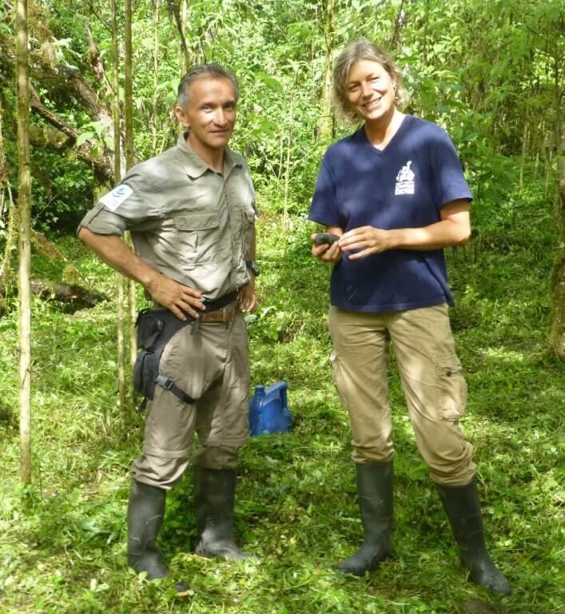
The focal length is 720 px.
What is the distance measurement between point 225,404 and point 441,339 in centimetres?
94

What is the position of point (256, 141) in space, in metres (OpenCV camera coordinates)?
(-0.38, -2.49, 10.84)

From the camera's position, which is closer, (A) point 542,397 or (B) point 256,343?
(A) point 542,397

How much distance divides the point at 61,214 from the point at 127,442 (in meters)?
8.07

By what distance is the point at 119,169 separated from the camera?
3.96 metres

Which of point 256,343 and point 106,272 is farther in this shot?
point 106,272

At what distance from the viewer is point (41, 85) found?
8.37 meters

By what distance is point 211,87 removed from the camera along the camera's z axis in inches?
111

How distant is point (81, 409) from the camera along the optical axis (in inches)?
183

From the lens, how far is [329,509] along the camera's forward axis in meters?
3.59

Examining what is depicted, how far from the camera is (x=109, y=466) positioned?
13.1ft

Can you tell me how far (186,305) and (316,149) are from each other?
7201 millimetres

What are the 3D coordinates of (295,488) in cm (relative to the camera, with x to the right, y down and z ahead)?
(7, 94, 376)

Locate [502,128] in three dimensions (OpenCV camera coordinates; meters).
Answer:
(3.53, -2.87, 11.56)

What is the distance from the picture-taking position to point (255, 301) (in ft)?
10.7

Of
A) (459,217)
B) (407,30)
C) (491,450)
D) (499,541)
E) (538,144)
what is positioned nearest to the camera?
(459,217)

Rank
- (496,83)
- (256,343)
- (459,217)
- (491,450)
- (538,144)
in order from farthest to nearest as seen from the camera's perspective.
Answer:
1. (538,144)
2. (496,83)
3. (256,343)
4. (491,450)
5. (459,217)

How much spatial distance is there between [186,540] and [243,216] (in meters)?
1.51

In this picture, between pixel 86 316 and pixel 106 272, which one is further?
pixel 106 272

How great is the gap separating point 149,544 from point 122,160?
555cm

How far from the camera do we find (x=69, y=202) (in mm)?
11367

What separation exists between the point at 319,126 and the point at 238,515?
884cm

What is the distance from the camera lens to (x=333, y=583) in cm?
299
